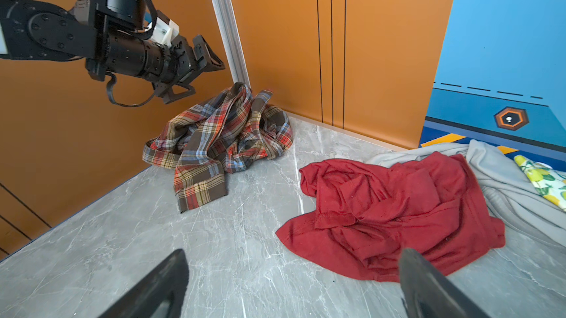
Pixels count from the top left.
- What is the lateral distance, with direction, from the gripper tips to the red cloth at pixel (416,204)?
- Right 19.2 centimetres.
- Q: how far are the fingertips from the grey cloth at pixel (528,214)?
- About 43.6 centimetres.
- After going 8 centimetres forward, am I still short of the red cloth at pixel (416,204)?
- Yes.
